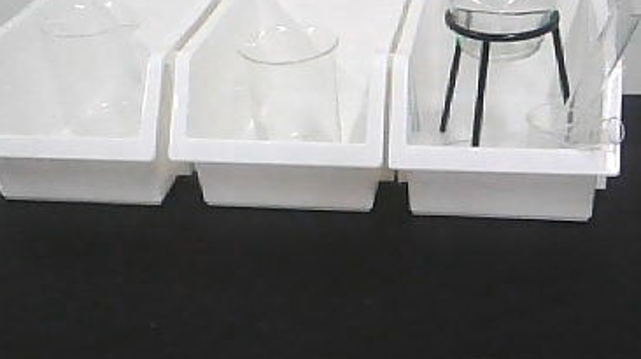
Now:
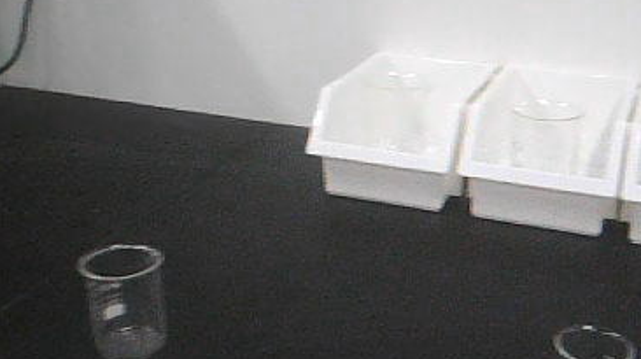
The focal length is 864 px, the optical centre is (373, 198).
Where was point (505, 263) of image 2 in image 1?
[243, 283]
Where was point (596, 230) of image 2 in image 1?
[367, 203]
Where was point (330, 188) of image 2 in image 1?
[6, 191]
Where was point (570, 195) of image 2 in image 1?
[324, 166]
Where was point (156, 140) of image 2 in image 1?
out of view
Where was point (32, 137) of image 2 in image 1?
out of view
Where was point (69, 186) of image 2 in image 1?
out of view
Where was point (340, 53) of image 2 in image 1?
out of view
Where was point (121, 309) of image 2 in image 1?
out of view
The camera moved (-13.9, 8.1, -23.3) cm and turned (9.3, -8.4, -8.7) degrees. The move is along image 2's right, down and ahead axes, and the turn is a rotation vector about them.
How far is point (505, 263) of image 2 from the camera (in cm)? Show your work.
Same point in image 1: (243, 283)
Lens distortion: small
Corrected for the turn = (243, 283) rotated by (-9.3, 8.4, 8.7) degrees = (346, 414)
Parallax in x = 346 - 505 = -159 px
Pixels from centre = 346 - 373 = -27 px
Depth = (focal length * move right - pixels from centre * move ahead) / parallax = (864 * (-13.9) - (-27) * (-23.3)) / (-159) = (-12009.6 - 629.1) / (-159) = -12638.7 / (-159) = 79.5 cm
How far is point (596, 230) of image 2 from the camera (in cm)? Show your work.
Same point in image 1: (367, 203)
Lens distortion: small
Corrected for the turn = (367, 203) rotated by (-9.3, 8.4, 8.7) degrees = (484, 354)
Parallax in y = 354 - 230 = 124 px
Pixels from centre = 354 - 198 = 156 px
Depth = (focal length * move down - pixels from centre * move ahead) / parallax = (864 * 8.1 - 156 * (-23.3)) / 124 = (6998.4 - (-3634.8)) / 124 = 10633.2 / 124 = 85.8 cm
